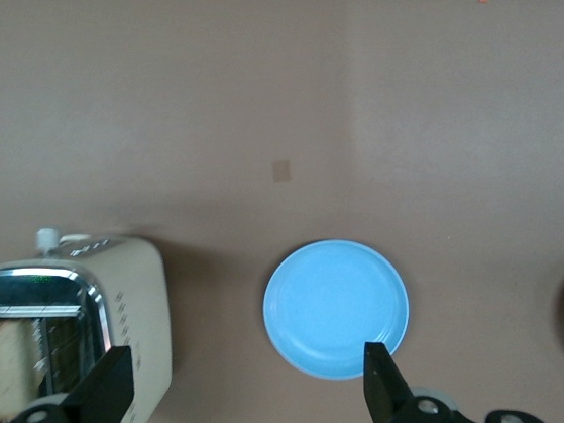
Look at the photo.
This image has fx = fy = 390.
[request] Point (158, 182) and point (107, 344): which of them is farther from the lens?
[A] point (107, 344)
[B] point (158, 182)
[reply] B
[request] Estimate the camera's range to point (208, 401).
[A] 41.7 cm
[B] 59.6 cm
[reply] B
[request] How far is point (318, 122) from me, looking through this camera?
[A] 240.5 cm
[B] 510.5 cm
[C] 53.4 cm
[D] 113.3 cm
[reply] C
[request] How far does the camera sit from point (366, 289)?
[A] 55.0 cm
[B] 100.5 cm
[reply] A
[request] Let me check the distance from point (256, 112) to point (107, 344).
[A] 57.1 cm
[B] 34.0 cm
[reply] B
